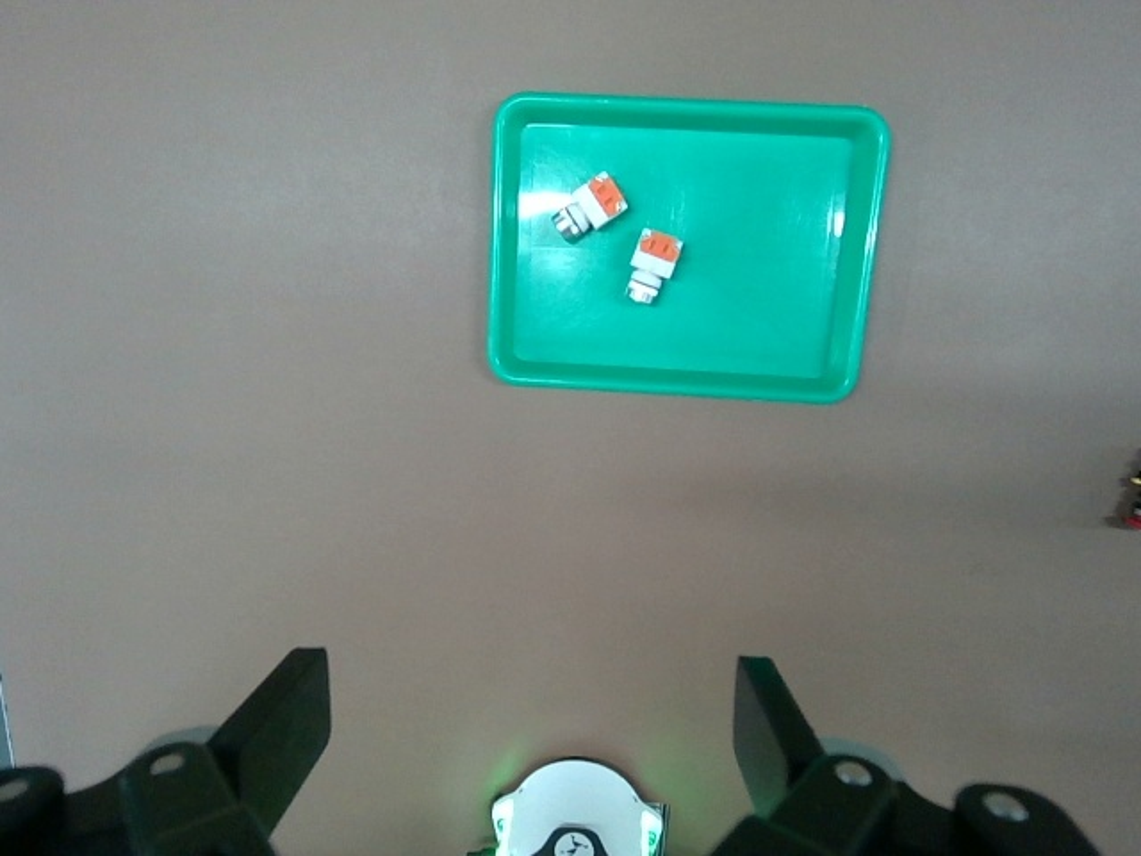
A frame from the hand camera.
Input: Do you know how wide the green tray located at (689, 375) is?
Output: 340 millimeters
